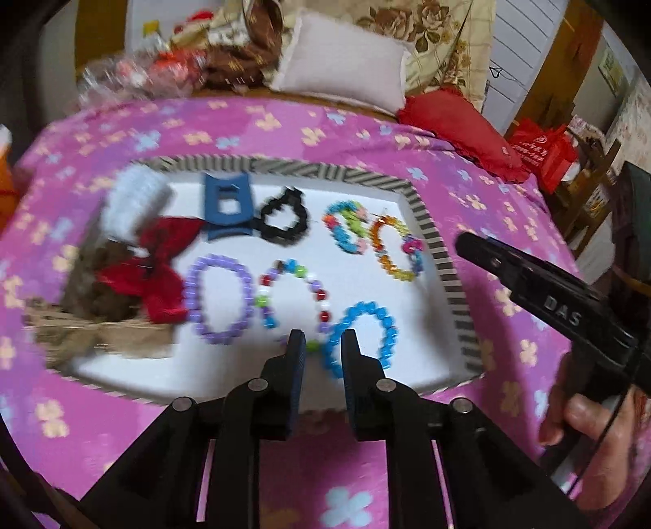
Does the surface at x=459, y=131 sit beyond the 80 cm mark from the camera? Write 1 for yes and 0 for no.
0
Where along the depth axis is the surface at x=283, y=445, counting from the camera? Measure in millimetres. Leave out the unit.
135
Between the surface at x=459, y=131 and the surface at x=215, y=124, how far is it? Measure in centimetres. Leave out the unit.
57.5
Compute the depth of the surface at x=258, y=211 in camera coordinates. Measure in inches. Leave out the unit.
8.8
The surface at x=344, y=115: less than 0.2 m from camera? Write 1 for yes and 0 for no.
0
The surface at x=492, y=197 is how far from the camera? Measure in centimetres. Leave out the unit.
41.1
